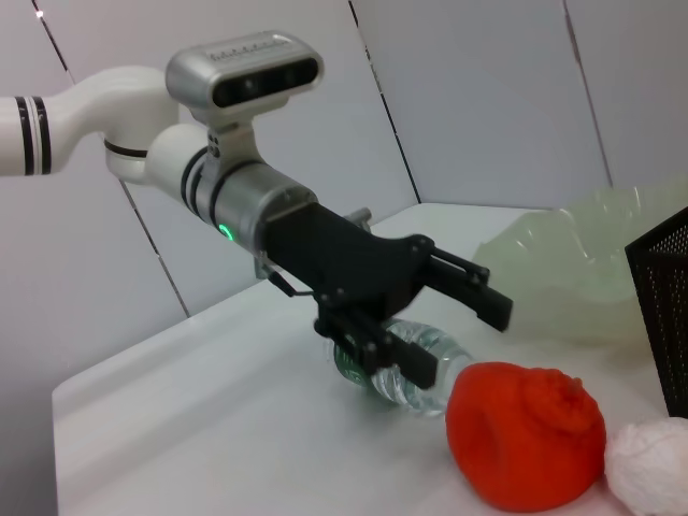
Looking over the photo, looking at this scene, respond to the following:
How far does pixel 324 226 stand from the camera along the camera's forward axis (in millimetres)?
387

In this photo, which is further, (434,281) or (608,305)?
(608,305)

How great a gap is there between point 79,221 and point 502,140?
21.84 inches

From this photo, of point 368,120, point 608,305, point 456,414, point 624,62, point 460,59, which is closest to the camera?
point 456,414

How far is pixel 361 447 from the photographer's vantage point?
466 millimetres

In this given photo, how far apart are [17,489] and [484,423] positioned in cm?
76.2

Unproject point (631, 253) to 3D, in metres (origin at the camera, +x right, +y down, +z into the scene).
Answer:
(0.145, -0.003, 0.339)

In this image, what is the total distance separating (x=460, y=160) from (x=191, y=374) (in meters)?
0.460

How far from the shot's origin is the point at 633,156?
64.0 cm

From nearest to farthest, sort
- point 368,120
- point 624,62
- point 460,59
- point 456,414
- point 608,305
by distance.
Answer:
point 456,414 → point 608,305 → point 624,62 → point 460,59 → point 368,120

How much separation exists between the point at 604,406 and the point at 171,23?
0.729 meters

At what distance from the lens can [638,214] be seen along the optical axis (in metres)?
0.576

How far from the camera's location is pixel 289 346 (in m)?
0.690

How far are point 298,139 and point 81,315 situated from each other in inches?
15.33

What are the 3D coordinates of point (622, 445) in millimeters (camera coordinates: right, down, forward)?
(133, 91, 321)

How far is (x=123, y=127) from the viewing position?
1.611 feet

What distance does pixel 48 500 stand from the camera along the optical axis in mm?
883

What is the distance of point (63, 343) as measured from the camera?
34.34 inches

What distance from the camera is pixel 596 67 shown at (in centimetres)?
62.9

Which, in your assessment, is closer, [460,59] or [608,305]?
[608,305]

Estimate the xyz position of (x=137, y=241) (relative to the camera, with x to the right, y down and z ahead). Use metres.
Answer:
(-0.293, -0.025, 0.894)

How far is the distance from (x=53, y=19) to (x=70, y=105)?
420mm

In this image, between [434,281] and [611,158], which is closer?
[434,281]
